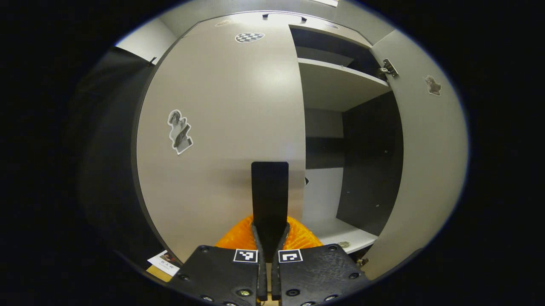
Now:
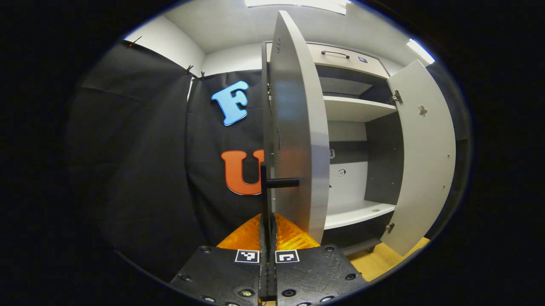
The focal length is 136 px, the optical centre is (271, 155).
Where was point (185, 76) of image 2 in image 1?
[147, 68]
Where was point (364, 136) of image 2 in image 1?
[340, 132]
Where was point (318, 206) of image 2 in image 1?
moved
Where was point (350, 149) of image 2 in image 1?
[319, 150]
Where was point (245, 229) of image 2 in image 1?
on the gripper
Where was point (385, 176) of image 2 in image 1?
[367, 192]
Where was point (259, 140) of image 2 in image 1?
hidden
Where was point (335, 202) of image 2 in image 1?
hidden
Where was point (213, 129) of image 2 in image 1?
hidden
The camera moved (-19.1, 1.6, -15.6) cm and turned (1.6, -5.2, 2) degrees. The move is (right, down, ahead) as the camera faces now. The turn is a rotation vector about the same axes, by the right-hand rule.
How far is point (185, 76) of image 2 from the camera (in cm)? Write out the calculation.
Match in image 1: (147, 68)
Lens distortion: too large to triangulate
Depth by eye ~ 62.0 cm
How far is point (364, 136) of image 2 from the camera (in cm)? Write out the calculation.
Match in image 1: (340, 132)
Lens distortion: too large to triangulate
Depth by eye ~ 57.2 cm
